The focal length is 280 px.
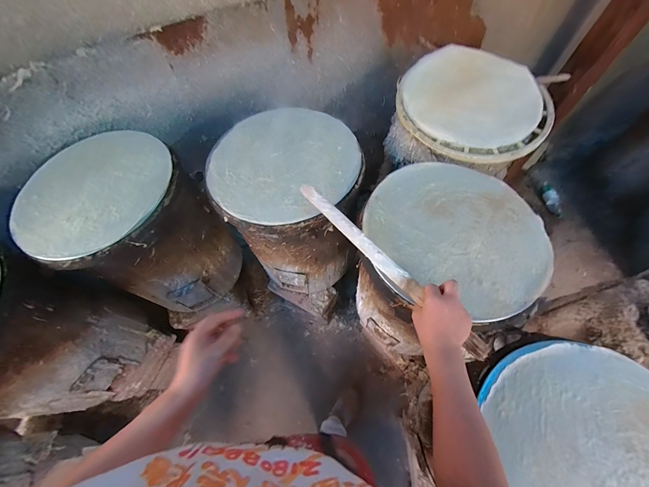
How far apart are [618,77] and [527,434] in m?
2.027

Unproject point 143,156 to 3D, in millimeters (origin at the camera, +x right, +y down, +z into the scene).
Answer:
(-457, -218, 708)

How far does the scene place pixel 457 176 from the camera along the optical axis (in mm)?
655

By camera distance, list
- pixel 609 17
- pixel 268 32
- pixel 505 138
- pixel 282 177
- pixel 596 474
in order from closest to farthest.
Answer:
pixel 596 474, pixel 282 177, pixel 505 138, pixel 268 32, pixel 609 17

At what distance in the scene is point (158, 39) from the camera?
74.9 cm

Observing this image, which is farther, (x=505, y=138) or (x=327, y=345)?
(x=327, y=345)

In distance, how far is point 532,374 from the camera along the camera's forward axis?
0.485m

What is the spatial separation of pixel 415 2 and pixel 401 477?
1696 millimetres

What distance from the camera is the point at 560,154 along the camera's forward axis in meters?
1.826

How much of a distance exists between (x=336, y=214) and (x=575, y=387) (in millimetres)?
505

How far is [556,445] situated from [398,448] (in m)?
0.907

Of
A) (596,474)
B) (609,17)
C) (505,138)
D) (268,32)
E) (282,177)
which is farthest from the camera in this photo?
(609,17)

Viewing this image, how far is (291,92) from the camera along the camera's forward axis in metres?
1.023

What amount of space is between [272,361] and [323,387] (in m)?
0.266

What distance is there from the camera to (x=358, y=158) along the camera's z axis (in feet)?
2.232

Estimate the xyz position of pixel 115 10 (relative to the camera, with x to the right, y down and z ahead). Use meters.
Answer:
(-0.558, -0.623, 0.751)

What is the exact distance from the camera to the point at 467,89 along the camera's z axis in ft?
2.540

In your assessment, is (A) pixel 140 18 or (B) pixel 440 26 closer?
(A) pixel 140 18

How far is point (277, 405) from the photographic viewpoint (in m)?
1.258

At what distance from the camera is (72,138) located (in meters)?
0.835

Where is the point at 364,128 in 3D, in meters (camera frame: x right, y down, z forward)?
(0.167, -0.484, 1.186)

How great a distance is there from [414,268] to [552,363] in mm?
282
